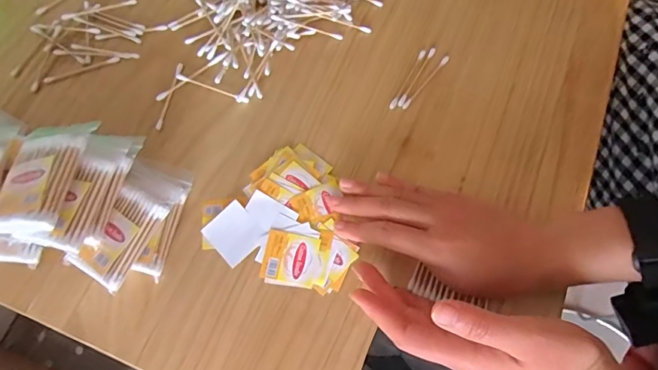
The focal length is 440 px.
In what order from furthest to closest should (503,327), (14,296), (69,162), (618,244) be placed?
1. (14,296)
2. (69,162)
3. (618,244)
4. (503,327)

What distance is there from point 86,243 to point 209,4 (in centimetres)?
25.4

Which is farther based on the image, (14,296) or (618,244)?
(14,296)

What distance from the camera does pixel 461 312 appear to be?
0.816 ft

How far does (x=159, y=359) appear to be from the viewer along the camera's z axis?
1.085 ft

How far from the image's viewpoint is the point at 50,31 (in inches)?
17.42

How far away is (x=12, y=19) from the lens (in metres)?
0.682

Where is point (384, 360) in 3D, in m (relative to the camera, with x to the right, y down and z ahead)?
(0.041, 0.130, 0.327)

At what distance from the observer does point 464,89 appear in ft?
1.333

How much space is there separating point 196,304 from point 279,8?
0.283m

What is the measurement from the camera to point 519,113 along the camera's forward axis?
1.312ft

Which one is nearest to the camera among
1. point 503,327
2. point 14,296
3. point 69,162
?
point 503,327

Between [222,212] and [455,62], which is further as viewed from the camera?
[455,62]

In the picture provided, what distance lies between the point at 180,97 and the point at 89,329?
21.1cm

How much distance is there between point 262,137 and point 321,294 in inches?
5.83

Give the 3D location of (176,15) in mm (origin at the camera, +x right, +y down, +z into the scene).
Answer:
(-156, -174, 451)

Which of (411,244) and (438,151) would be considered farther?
(438,151)

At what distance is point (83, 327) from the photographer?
0.340 meters

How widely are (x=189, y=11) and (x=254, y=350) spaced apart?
33.6 cm

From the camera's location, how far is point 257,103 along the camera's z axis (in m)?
0.407

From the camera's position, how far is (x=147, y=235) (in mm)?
337

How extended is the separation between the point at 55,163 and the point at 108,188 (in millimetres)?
39

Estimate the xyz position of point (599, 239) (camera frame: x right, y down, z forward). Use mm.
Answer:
(180, 36, 293)
